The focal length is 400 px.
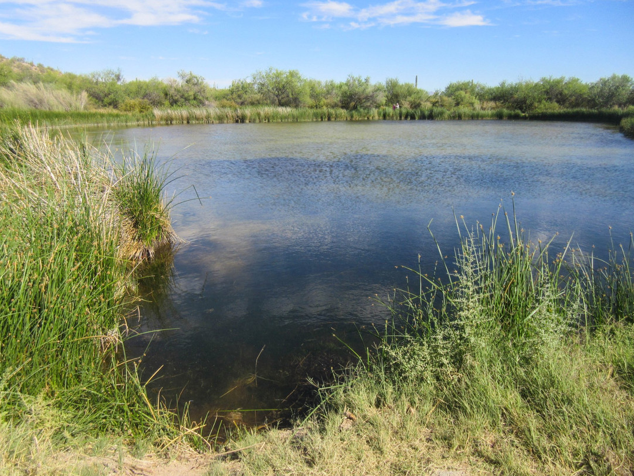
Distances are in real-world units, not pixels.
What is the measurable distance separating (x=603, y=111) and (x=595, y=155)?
2114 cm

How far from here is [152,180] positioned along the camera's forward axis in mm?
5678

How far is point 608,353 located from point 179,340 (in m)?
3.40

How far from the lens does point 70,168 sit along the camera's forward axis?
4479 millimetres

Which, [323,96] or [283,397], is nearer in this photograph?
[283,397]

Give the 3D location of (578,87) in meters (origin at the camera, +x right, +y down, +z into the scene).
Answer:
(25.65, -14.76, 39.27)

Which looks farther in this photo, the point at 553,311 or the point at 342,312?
the point at 342,312

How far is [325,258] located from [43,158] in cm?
353

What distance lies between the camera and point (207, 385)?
10.5 feet

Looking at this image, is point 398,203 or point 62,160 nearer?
point 62,160

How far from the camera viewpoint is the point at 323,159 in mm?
12828

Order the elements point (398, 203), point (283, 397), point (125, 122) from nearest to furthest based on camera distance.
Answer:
point (283, 397) → point (398, 203) → point (125, 122)

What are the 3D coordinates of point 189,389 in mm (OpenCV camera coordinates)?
(-1005, 1193, 3148)

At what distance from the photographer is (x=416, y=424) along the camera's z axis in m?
2.19

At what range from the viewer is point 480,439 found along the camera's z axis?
2.02m

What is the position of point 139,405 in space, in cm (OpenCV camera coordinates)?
(-108, 102, 243)

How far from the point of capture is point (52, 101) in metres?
25.7

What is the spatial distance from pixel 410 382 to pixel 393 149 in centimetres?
1332

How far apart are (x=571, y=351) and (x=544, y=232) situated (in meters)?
3.80

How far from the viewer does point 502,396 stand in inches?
88.5

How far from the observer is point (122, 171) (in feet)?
18.0

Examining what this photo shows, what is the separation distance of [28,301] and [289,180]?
26.8 feet

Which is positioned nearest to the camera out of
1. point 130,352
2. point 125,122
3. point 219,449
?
point 219,449
